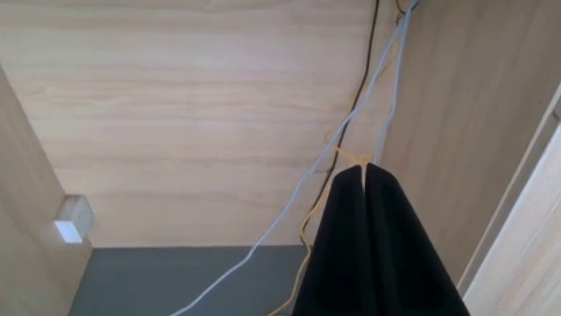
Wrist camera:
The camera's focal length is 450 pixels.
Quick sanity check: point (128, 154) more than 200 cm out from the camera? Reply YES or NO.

NO

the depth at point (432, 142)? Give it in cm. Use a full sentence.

From the lens, point (432, 142) is about 65.7 cm away.

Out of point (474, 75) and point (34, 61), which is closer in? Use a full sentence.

Of the two, point (474, 75) and point (34, 61), the one nearest the camera is point (474, 75).

